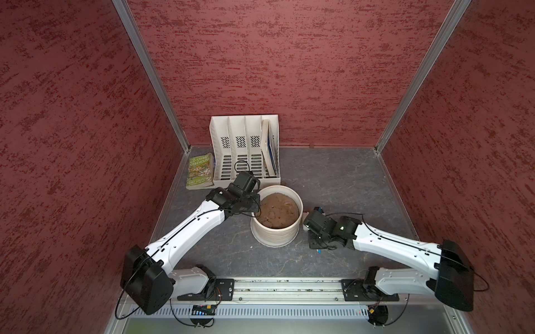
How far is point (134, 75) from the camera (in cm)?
81.1
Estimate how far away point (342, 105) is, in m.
1.047
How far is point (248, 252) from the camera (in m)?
0.849
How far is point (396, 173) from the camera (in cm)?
111.5
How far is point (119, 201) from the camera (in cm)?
73.5
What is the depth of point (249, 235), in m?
0.892
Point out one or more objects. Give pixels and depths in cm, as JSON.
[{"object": "green paperback book", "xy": [200, 171], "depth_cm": 106.5}, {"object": "aluminium base rail", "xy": [245, 291], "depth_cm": 76.7}, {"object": "book in file rack", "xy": [267, 140], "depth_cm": 91.6}]
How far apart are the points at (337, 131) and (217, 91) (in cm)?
70.1
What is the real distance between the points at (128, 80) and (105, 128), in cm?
23.0
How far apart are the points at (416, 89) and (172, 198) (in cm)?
131.2
